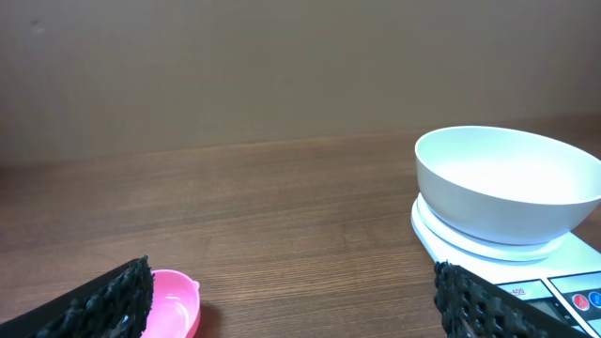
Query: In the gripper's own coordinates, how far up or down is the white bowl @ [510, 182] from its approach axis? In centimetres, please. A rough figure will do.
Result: Down 10 cm.
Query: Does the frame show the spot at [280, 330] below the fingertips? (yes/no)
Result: Yes.
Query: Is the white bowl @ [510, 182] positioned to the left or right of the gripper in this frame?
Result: Right.
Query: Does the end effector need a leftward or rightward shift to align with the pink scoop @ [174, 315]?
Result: Left.
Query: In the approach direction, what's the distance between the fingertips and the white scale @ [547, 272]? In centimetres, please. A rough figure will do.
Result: 14 cm.
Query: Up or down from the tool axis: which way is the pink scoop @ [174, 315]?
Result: Down.
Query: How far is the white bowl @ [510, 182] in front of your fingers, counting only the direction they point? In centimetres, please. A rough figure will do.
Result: 25 cm.
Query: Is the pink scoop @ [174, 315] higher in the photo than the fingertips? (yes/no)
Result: No.
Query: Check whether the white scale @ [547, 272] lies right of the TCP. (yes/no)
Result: Yes.
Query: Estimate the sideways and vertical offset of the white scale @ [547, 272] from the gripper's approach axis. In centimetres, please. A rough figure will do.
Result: Right 23 cm / down 13 cm.
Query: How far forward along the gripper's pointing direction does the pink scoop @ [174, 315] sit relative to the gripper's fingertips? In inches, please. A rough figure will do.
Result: 5 in.
